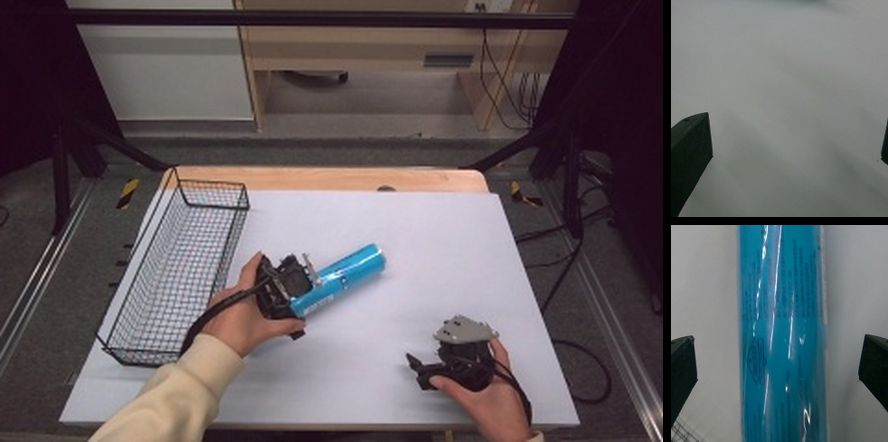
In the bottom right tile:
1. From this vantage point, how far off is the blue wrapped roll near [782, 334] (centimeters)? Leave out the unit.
10.6
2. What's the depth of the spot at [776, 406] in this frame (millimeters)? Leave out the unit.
105
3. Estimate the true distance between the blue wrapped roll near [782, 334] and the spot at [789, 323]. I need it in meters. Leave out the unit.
0.007
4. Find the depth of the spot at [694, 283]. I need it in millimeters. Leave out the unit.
185
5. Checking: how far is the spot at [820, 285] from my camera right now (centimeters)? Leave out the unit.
11.7
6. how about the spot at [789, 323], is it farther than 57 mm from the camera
Yes
